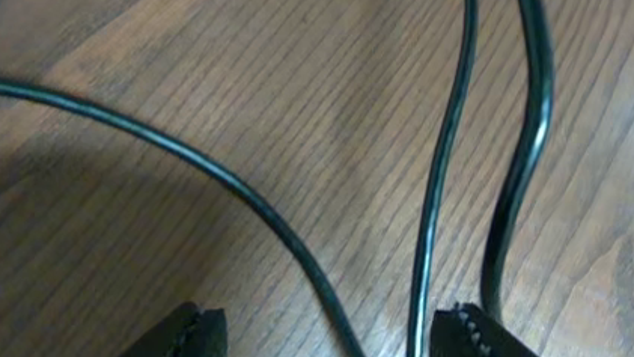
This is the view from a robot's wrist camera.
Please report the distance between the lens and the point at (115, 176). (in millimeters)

151

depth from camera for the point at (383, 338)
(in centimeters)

15.9

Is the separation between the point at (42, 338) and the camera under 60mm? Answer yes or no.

no

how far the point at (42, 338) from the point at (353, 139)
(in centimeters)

11.1

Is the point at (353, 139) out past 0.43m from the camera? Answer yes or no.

no

